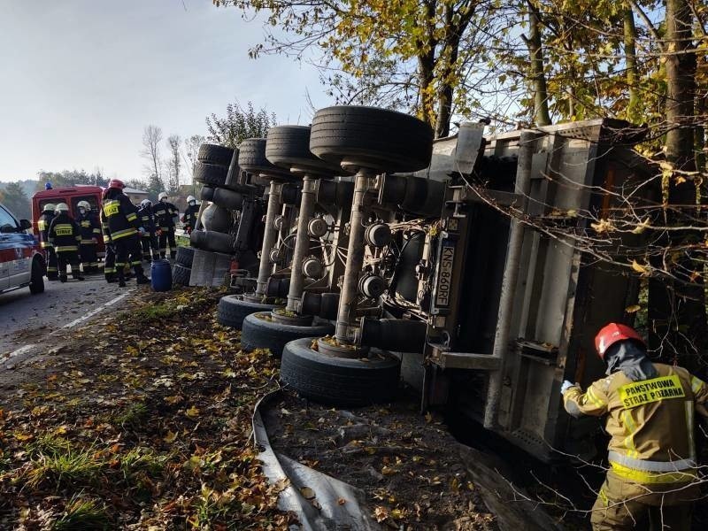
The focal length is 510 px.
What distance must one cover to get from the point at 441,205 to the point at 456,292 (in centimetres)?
78

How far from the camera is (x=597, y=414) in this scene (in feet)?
9.62

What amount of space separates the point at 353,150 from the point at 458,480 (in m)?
2.57

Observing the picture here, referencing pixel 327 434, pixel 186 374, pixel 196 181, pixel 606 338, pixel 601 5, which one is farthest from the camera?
pixel 196 181

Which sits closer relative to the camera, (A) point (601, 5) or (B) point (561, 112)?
(A) point (601, 5)

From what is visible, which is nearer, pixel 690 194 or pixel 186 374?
pixel 690 194

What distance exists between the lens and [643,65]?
14.4ft

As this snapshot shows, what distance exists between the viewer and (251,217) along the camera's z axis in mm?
8625

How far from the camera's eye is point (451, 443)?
3.75 metres

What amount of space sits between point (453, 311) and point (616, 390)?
4.85 feet

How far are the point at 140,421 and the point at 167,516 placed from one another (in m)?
1.19

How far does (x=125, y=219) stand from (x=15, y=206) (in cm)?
5907

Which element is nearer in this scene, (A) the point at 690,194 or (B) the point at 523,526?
(B) the point at 523,526

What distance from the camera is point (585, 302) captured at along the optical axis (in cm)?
354

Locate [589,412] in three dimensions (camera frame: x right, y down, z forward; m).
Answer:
(1.36, 0.85, 2.94)

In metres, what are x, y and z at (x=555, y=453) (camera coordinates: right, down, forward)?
(1.42, 1.33, 3.61)

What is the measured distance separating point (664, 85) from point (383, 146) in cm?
272

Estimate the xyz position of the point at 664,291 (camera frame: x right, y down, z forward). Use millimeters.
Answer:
(2508, 211, 4133)

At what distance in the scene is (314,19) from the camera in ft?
31.2

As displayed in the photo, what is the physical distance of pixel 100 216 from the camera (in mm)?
11336

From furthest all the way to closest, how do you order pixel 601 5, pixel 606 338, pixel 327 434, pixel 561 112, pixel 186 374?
pixel 561 112
pixel 601 5
pixel 186 374
pixel 327 434
pixel 606 338

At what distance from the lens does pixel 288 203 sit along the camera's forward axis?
658 cm

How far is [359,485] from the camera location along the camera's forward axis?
3.16 m
